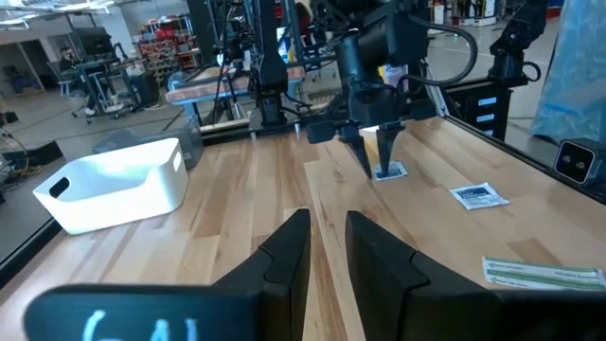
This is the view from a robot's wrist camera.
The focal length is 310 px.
what depth is point x=258, y=240 at
Measure in mm. Just the number.

388

what depth is point x=169, y=113 at
Measure in mm. Just the number.

4311

what depth is point x=326, y=154 at
Measure in mm. Just the number.

584

what depth is point x=313, y=198 at
Measure in mm. Just the number.

455

what depth is point x=302, y=170 at
Measure in mm. Just the number.

542

what depth is point x=28, y=116 at
Measure in mm. Just the number.

4542

what depth is point x=197, y=207 at
Measure in mm. Just the number.

486

